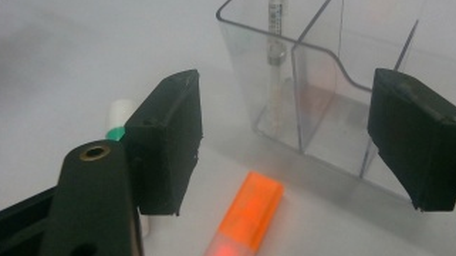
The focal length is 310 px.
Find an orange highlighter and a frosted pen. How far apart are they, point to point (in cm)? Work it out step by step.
Orange highlighter: pixel (233, 246), depth ~ 16.2 cm
Frosted pen: pixel (276, 4), depth ~ 17.6 cm
Offset in the image plane ~ 13.3 cm
Depth offset = 17.6 - 16.2 = 1.4 cm
Distance = sqrt(offset in the image plane**2 + depth offset**2) = sqrt(13.3**2 + 1.4**2) = 13.4 cm
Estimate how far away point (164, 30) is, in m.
0.31
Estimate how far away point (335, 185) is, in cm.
19.3
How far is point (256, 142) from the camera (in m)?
0.22
